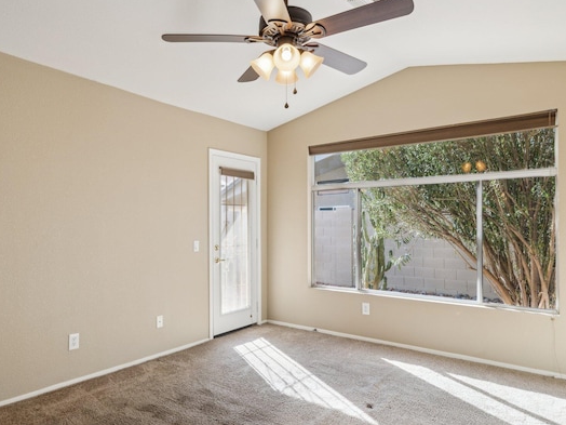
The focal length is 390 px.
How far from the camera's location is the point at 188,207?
13.5 ft

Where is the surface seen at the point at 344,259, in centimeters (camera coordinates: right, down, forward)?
(72, 55, 468)

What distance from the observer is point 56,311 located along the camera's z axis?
2.97m

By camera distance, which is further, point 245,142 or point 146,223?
point 245,142

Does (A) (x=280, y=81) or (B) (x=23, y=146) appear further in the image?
(B) (x=23, y=146)

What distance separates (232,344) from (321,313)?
1.15 meters

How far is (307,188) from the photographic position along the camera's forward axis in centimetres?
483

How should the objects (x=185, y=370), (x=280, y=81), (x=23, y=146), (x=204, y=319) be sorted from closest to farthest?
(x=280, y=81), (x=23, y=146), (x=185, y=370), (x=204, y=319)

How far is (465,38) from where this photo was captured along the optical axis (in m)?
3.16

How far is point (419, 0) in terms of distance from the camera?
2.64 meters

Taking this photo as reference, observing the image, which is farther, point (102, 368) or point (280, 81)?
point (102, 368)

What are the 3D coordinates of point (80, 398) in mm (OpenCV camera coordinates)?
(-1505, 1380, 2808)

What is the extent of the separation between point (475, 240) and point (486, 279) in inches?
14.9

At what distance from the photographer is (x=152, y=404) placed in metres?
2.74

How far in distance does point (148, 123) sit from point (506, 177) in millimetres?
3370

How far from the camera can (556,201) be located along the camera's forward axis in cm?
345

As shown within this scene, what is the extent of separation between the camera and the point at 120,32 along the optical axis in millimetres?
2709

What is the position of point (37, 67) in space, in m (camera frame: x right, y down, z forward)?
(-1.88, -1.11, 2.91)

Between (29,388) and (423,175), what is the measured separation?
13.0 ft

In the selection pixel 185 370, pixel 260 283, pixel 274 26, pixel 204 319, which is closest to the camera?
pixel 274 26

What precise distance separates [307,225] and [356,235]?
24.7 inches

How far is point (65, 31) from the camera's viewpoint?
260 cm

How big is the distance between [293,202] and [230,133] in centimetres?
115
